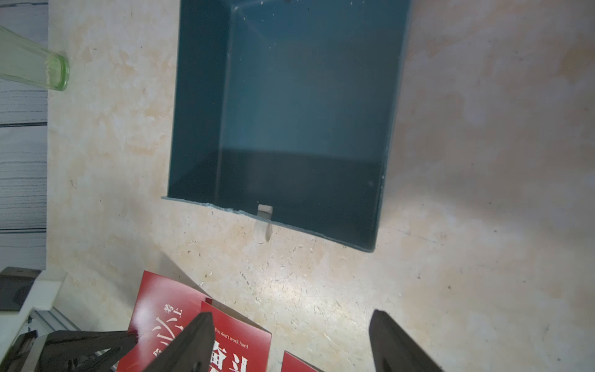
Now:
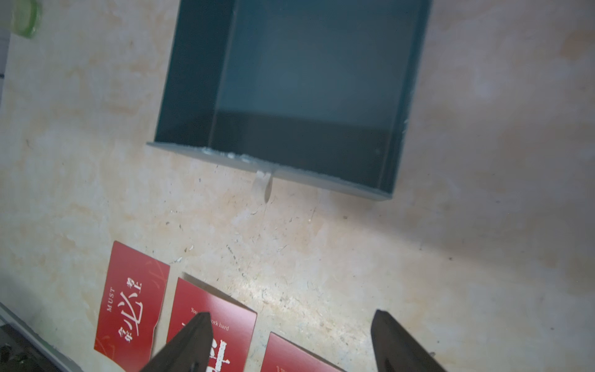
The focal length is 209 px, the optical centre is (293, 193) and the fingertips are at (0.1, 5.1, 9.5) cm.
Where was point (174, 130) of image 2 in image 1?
[185, 177]
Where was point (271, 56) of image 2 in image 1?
[265, 96]
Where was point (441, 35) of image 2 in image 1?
[428, 62]
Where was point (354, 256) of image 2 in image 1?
[356, 283]
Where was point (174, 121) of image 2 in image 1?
[185, 169]
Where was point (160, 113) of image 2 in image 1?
[171, 167]
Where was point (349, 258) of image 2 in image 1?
[350, 285]
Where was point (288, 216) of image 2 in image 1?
[292, 246]
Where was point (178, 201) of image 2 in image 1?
[195, 232]
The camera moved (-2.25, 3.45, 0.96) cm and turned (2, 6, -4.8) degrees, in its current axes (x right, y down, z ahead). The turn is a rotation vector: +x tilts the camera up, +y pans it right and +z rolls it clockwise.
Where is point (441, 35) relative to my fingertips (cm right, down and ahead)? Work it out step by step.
In image 1: (428, 62)
Lens distortion: small
Corrected for the turn = (428, 62) rotated by (-2, -6, 4.8) degrees = (406, 89)
Disparity in y = 89 - 35 = 54 px
Pixels from centre = 89 - 193 = -104 px
Depth = (focal length * move down - pixels from centre * move ahead) / disparity = (209 * 3.45 - (-104) * 0.96) / 54 = (721.05 - (-99.84)) / 54 = 820.89 / 54 = 15.2 cm
Right of the camera ≈ 10.8 cm
Down from the camera ≈ -10.8 cm
From the fingertips = (right, down, depth) - fingertips = (10.8, -10.8, 15.2) - (0.1, 5.1, 9.5) = (10.7, -15.9, 5.7) cm
Between the fingers? no
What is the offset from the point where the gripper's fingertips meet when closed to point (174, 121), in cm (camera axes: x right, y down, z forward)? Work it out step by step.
In image 1: (185, 169)
Lens distortion: small, but non-square pixels can throw off triangulation
Depth by eye ≈ 18.4 cm
Right of the camera ≈ -10.5 cm
Down from the camera ≈ -5.9 cm
From the fingertips = (right, down, depth) - fingertips = (-10.5, -5.9, 18.4) - (0.1, 5.1, 9.5) = (-10.6, -11.0, 8.9) cm
Between the fingers? no
